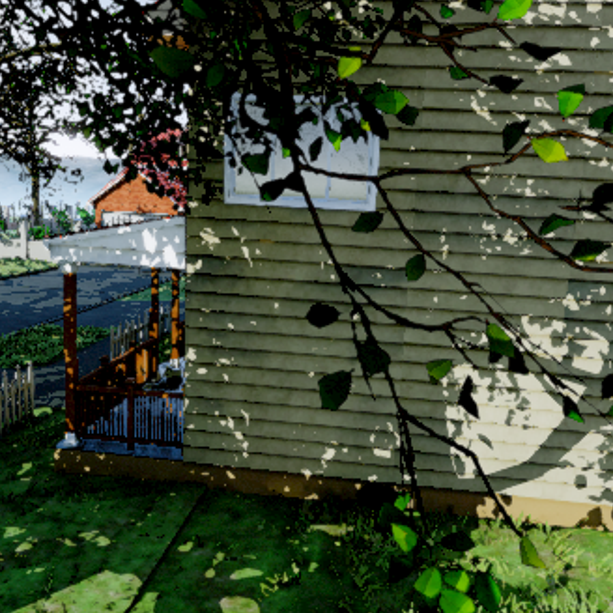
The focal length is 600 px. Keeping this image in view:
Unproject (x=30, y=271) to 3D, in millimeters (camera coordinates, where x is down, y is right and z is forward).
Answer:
(-1739, -14024, 30798)

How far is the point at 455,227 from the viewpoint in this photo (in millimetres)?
7604

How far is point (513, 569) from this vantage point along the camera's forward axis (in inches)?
278

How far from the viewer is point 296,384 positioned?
824cm

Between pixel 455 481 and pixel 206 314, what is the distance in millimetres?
4111

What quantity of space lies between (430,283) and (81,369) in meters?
9.88

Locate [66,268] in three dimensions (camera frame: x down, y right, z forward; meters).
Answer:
(-0.54, -3.40, 8.55)

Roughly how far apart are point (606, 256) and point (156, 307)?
319 inches

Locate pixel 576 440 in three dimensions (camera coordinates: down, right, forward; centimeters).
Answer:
(178, 359, 785)

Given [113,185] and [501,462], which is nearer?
[501,462]

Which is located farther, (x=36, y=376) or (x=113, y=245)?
(x=36, y=376)

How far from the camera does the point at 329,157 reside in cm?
771

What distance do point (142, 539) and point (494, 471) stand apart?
15.2ft

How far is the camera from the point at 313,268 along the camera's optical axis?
26.1ft

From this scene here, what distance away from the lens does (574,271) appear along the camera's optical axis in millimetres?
7494

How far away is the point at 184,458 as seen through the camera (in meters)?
8.66

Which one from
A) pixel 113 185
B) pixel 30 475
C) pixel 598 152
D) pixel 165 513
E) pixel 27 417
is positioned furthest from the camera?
pixel 113 185

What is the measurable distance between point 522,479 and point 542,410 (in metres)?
1.01

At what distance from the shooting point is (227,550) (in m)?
7.21

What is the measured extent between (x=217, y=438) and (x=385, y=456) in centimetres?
239

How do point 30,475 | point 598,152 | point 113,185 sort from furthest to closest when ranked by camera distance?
point 113,185, point 30,475, point 598,152

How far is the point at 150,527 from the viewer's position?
756cm
